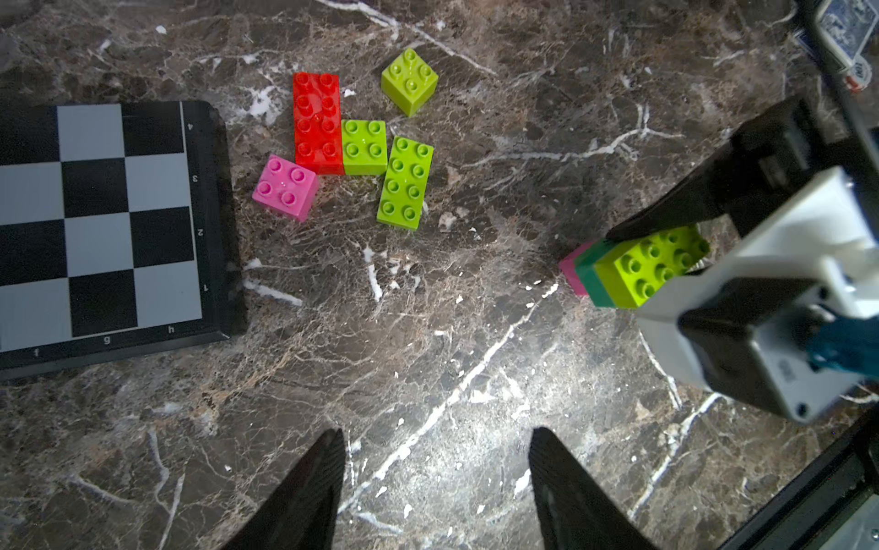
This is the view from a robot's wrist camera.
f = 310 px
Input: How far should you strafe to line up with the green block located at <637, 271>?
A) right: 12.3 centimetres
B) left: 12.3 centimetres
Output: A
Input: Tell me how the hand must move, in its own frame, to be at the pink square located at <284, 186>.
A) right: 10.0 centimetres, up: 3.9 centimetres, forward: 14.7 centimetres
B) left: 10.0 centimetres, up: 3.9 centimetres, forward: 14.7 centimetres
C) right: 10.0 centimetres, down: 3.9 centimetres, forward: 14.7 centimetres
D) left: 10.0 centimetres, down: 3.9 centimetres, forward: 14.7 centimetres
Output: B
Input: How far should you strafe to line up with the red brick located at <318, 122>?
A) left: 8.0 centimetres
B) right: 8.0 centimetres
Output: A
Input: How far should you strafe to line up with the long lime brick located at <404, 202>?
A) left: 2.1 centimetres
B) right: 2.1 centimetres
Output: A
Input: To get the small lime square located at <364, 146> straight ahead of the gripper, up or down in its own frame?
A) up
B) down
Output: A
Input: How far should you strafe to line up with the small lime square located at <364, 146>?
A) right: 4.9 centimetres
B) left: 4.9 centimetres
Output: B
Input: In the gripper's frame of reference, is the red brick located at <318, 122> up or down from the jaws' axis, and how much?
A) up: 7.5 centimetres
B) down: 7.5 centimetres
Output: A
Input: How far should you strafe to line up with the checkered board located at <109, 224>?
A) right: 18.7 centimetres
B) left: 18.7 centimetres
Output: B
